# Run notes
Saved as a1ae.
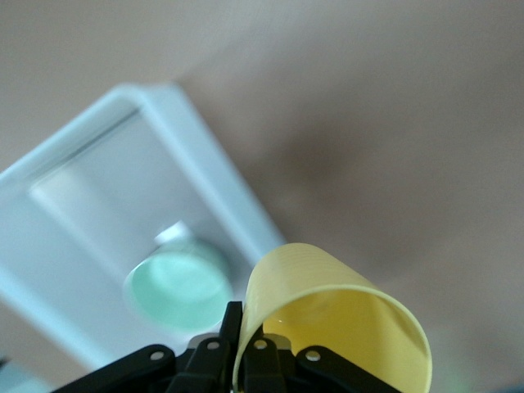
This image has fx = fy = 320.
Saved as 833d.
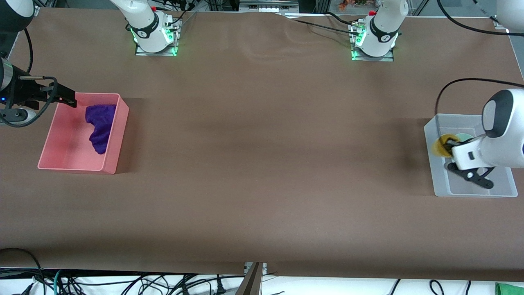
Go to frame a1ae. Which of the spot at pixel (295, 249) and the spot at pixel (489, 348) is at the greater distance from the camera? spot at pixel (489, 348)
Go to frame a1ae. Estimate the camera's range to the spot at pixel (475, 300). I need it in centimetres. 40.6
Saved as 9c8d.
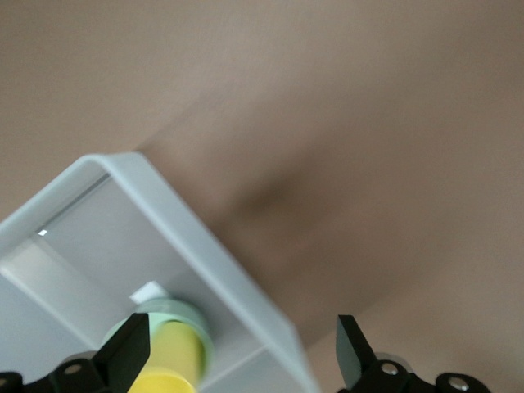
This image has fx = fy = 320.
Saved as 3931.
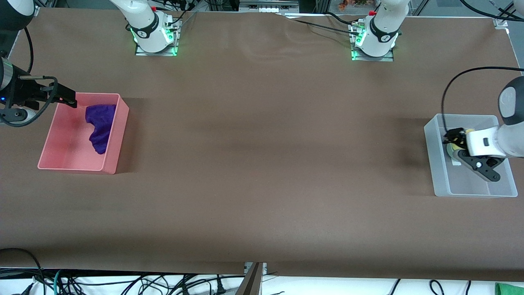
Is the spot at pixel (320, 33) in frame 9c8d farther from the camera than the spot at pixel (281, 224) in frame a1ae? nope
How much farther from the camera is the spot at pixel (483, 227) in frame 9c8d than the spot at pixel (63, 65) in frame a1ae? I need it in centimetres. 9.1
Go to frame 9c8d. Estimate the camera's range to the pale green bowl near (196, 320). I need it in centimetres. 36.8
